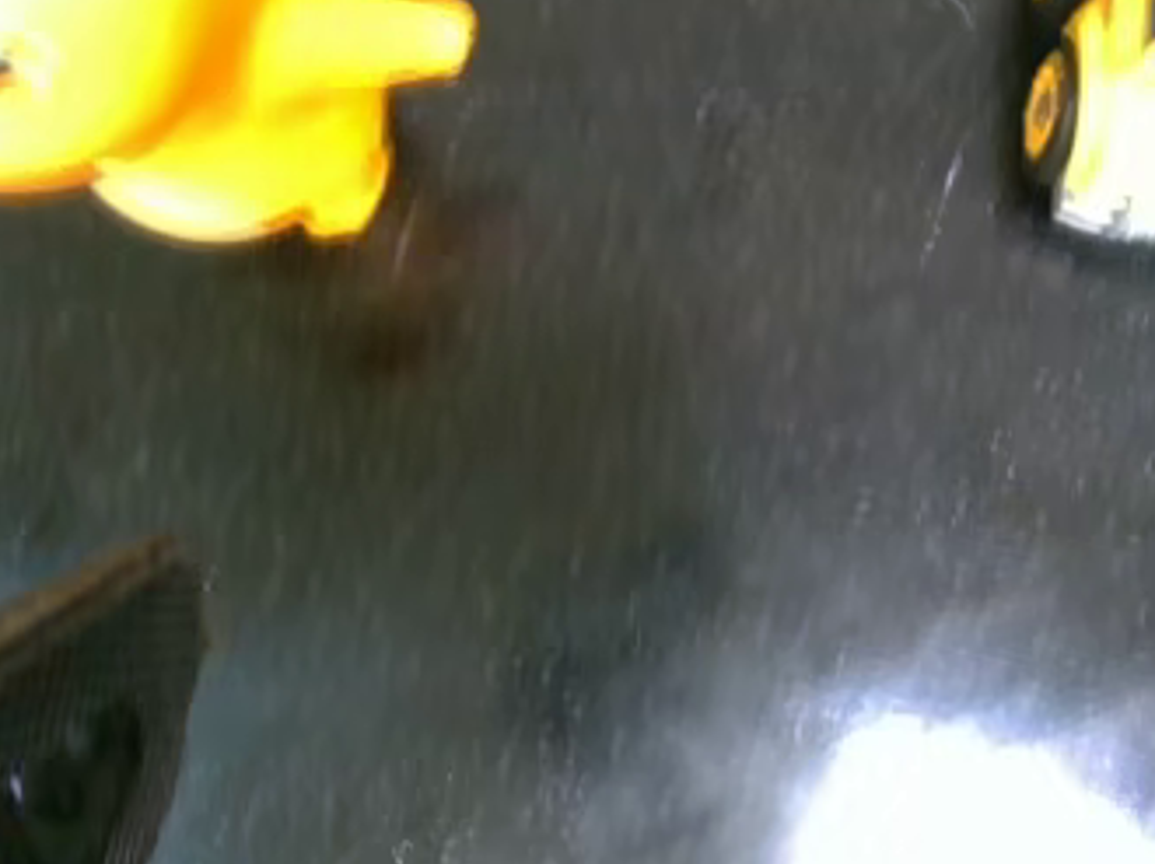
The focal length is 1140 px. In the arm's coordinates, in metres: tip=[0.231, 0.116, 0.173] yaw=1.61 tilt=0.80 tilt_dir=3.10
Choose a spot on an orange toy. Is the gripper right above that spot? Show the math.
Orange toy: pixel (61, 26)
Spot straight below the gripper: (648, 673)
Gap right in the picture ≈ -0.087 m
Gap up in the picture ≈ 0.082 m
Picture right, in the arm's axes = (cos(yaw), sin(yaw)) = (cos(1.61), sin(1.61)) = (-0.039, 0.999)
Picture up, in the arm's axes = (-sin(yaw), cos(yaw)) = (-0.999, -0.039)
Move = gap right × picture right + gap up × picture up = -0.087 × (-0.039, 0.999) + 0.082 × (-0.999, -0.039) = (-0.079, -0.090) m
Target = tip + move = (0.231, 0.116) + (-0.079, -0.090) = (0.152, 0.026) m
Length of the move = √((-0.079)² + (-0.090)²) = 0.120 m
Lined up (within 0.02 m)? 0.120 ≥ 0.02, so no
